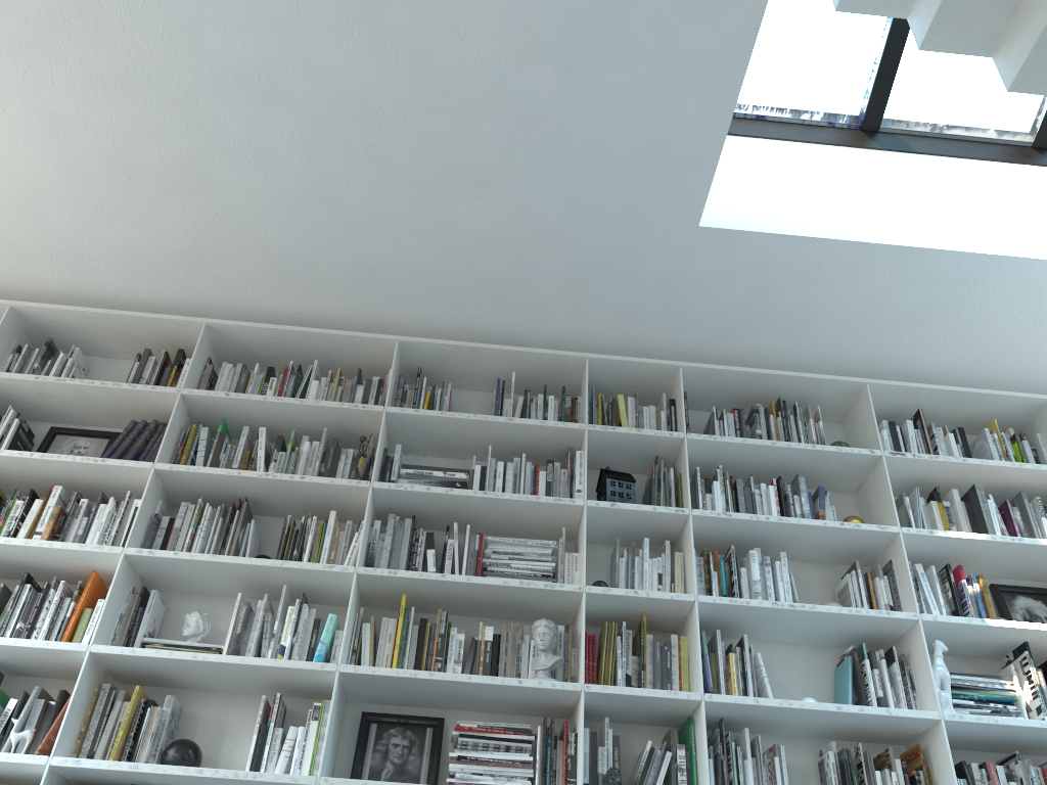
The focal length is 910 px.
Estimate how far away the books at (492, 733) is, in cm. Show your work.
Edge pixels: (452, 732), (534, 734)
Real size ≈ 28.6 cm
Size in the image = √((534 - 452)² + (734 - 732)²) = 82 px
Distance = focal length · real size / size in the image = 910 · 28.6 / 82 = 317.4 cm
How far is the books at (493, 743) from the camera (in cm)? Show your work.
Edge pixels: (456, 743), (531, 747)
Real size ≈ 26.2 cm
Size in the image = √((531 - 456)² + (747 - 743)²) = 75 px
Distance = focal length · real size / size in the image = 910 · 26.2 / 75 = 317.9 cm
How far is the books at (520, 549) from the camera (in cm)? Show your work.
Edge pixels: (488, 548), (554, 551)
Real size ≈ 26.3 cm
Size in the image = √((554 - 488)² + (551 - 548)²) = 66 px
Distance = focal length · real size / size in the image = 910 · 26.3 / 66 = 362.6 cm
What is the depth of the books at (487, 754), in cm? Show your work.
Edge pixels: (453, 752), (531, 757)
Real size ≈ 27.3 cm
Size in the image = √((531 - 453)² + (757 - 752)²) = 78 px
Distance = focal length · real size / size in the image = 910 · 27.3 / 78 = 318.5 cm
